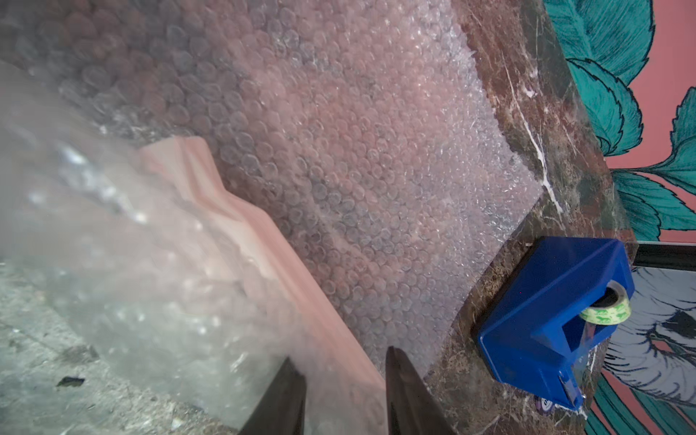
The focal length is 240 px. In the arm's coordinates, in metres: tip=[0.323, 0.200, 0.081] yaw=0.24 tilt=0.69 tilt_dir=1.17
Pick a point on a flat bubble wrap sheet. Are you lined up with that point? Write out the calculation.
Flat bubble wrap sheet: pixel (376, 150)
Where the gripper would land if lowered vertically: (300, 316)
Offset right in the image ≈ 0.052 m
Offset up in the image ≈ 0.106 m
Image right, in the arm's axes = (cos(yaw), sin(yaw)) = (cos(0.24), sin(0.24)) = (0.971, 0.238)
Image up, in the arm's axes = (-sin(yaw), cos(yaw)) = (-0.238, 0.971)
Move = offset right · image right + offset up · image up = 0.052 · (0.971, 0.238) + 0.106 · (-0.238, 0.971) = (0.025, 0.115) m
Goal = tip + move = (0.323, 0.200) + (0.025, 0.115) = (0.348, 0.315) m
Length of the move = √(0.025² + 0.115²) = 0.118 m
Lined up (within 0.02 m)? 0.118 ≥ 0.02, so no
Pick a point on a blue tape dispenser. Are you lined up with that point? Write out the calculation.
Blue tape dispenser: pixel (546, 312)
Where the gripper would land if lowered vertically: (300, 316)
Offset right in the image ≈ 0.205 m
Offset up in the image ≈ -0.010 m
Image right, in the arm's axes = (cos(yaw), sin(yaw)) = (cos(0.24), sin(0.24)) = (0.971, 0.238)
Image up, in the arm's axes = (-sin(yaw), cos(yaw)) = (-0.238, 0.971)
Move = offset right · image right + offset up · image up = 0.205 · (0.971, 0.238) + (-0.010) · (-0.238, 0.971) = (0.201, 0.039) m
Goal = tip + move = (0.323, 0.200) + (0.201, 0.039) = (0.524, 0.239) m
Length of the move = √(0.201² + 0.039²) = 0.205 m
Lined up (within 0.02 m)? 0.205 ≥ 0.02, so no
